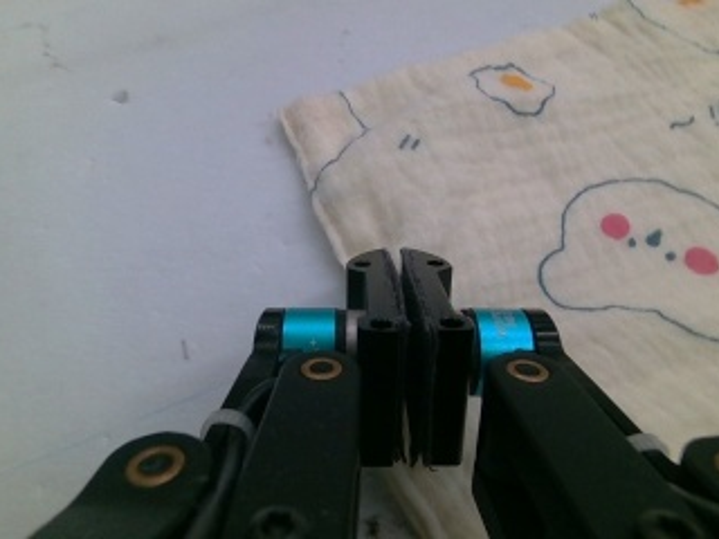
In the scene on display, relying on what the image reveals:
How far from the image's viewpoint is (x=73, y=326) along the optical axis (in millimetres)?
120

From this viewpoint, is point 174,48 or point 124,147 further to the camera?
point 174,48

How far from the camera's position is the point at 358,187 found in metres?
0.143

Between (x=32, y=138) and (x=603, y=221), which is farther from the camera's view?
(x=32, y=138)

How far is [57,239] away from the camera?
13.5cm

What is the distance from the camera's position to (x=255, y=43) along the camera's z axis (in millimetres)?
185

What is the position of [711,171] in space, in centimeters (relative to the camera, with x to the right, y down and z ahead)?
(10.4, -2.9, 14.6)

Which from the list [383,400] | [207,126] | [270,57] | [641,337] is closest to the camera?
[383,400]

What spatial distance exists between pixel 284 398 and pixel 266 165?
0.102 m

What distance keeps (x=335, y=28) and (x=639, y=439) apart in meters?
0.178

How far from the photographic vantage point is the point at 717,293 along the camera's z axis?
124 mm

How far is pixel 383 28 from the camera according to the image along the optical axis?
0.188 meters

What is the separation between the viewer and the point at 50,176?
149 millimetres

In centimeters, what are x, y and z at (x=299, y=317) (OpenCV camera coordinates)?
(-1.0, 0.8, 8.2)

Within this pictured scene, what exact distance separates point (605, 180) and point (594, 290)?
0.039 metres

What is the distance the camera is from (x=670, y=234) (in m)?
0.133

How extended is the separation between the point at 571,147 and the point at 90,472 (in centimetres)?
15.6
